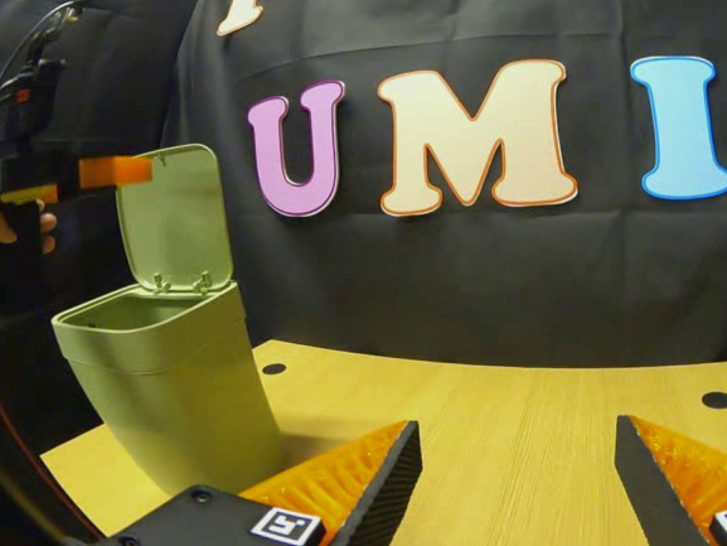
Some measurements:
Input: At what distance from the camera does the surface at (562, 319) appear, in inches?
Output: 25.1 in
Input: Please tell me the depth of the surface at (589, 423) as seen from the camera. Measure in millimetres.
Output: 470 mm
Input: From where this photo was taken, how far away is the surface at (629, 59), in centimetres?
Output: 48.3 cm
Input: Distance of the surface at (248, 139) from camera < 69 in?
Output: Yes
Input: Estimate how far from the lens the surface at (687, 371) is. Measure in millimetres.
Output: 501 mm
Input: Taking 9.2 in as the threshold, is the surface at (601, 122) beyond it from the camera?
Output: Yes
